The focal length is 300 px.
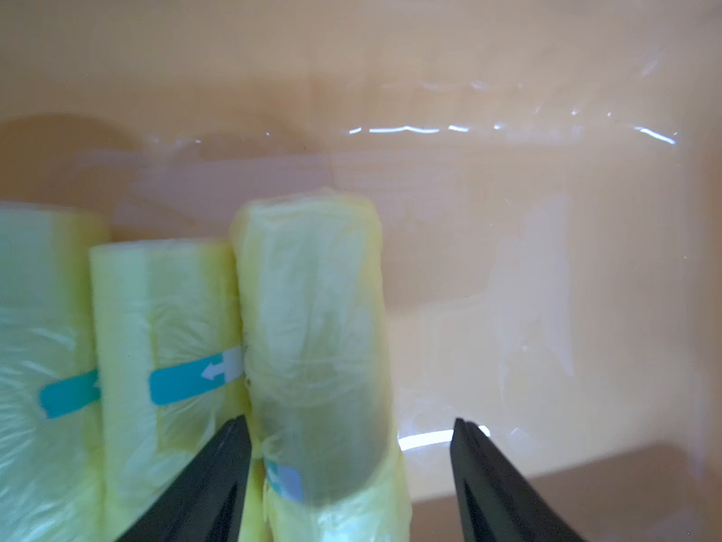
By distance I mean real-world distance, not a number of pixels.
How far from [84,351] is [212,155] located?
0.083 metres

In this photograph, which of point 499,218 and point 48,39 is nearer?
point 48,39

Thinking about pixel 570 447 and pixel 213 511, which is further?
pixel 570 447

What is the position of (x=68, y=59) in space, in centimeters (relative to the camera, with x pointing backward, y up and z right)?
(-9.4, 6.2, -9.1)

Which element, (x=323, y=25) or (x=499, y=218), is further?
(x=499, y=218)

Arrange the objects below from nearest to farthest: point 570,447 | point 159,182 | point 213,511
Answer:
1. point 213,511
2. point 159,182
3. point 570,447

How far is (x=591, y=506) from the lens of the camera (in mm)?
162

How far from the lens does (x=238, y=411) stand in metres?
0.098

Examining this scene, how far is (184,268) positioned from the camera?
8.7cm

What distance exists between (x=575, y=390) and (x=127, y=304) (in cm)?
19.9

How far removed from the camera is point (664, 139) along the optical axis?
0.158 metres

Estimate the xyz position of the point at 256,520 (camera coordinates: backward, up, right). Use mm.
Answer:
(-95, -73, -32)

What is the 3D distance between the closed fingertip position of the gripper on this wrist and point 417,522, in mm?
91

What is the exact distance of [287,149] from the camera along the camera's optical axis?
13.6 cm

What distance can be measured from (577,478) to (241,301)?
190mm

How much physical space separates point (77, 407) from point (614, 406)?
0.236 m

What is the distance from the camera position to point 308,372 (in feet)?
0.301

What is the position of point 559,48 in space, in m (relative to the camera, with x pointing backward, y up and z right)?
(-0.107, 0.075, 0.071)

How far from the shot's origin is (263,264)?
0.090 meters

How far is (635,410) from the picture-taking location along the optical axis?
0.538 ft

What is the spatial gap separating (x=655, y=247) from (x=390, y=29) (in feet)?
0.571

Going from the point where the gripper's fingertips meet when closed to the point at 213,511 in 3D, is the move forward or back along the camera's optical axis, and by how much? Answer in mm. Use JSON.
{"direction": "back", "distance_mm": 21}

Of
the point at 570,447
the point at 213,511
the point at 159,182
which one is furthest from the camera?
the point at 570,447

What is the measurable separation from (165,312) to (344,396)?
0.185 ft

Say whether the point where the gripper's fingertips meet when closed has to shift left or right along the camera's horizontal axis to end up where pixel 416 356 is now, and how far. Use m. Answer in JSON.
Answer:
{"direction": "right", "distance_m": 0.026}

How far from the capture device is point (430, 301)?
14.8 cm

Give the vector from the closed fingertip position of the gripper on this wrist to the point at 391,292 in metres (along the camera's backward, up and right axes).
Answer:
(-0.050, 0.040, 0.013)
